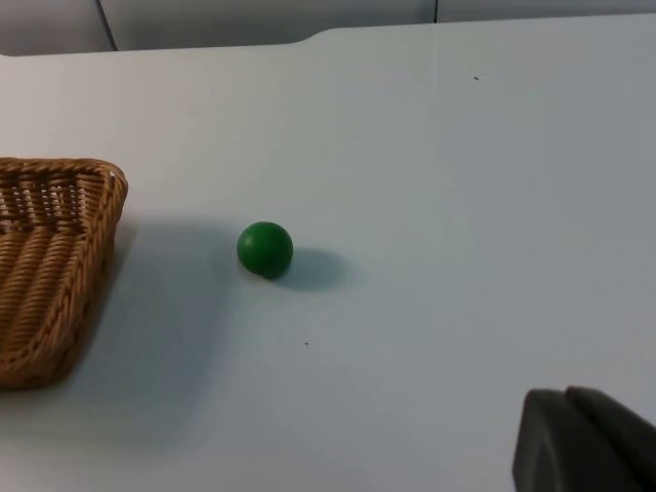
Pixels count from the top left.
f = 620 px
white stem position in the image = Not in view.
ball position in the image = [264, 249]
